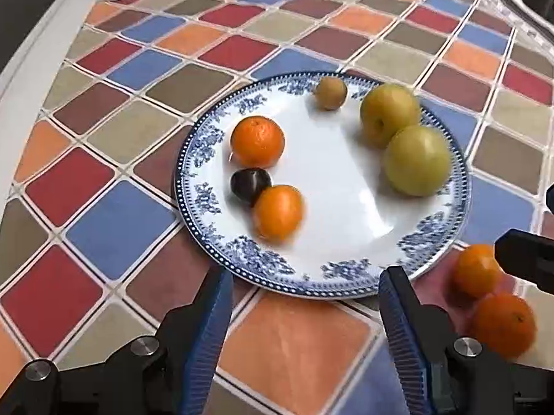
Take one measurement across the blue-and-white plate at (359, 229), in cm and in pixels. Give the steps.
Physical size ~ 21.4 cm
Edges: (174, 185), (469, 185)
Apparent size = 469 - 174 = 295 px
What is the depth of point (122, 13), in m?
0.488
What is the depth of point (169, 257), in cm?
23.6
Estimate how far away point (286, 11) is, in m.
0.472
